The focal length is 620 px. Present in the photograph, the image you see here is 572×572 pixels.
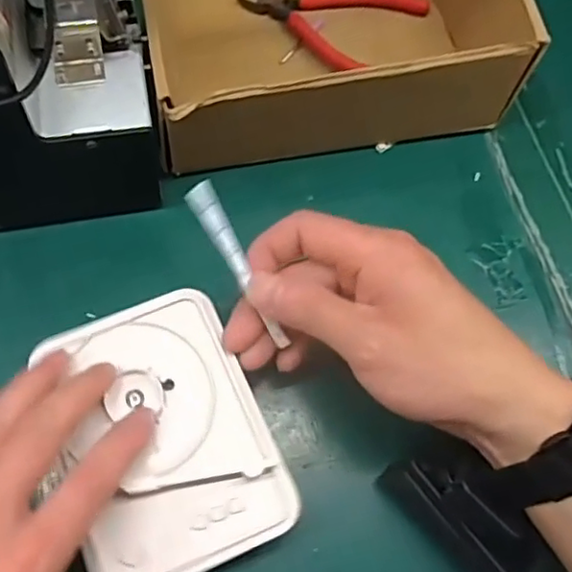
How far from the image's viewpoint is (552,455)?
0.853 ft

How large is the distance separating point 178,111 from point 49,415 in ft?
0.550

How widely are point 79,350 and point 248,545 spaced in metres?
0.120

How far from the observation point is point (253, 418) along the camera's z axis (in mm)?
290

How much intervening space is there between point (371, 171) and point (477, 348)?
173mm

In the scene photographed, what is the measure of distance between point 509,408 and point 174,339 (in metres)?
0.151

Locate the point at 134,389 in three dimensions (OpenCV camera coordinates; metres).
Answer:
(-0.075, 0.050, 0.292)

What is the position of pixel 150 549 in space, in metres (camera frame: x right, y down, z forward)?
(-0.061, 0.115, 0.262)

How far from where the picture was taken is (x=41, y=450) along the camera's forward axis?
232 millimetres

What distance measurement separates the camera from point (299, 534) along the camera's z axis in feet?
1.100

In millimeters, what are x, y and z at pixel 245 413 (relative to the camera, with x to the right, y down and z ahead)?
(-21, 60, 290)

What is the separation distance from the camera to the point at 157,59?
32.4cm

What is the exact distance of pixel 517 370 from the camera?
257 millimetres

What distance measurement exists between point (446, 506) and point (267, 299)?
0.414 feet

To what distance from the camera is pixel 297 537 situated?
33.5 centimetres

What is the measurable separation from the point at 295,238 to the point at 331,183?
0.368ft

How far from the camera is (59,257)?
363mm

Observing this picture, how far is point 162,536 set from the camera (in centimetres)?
26.4
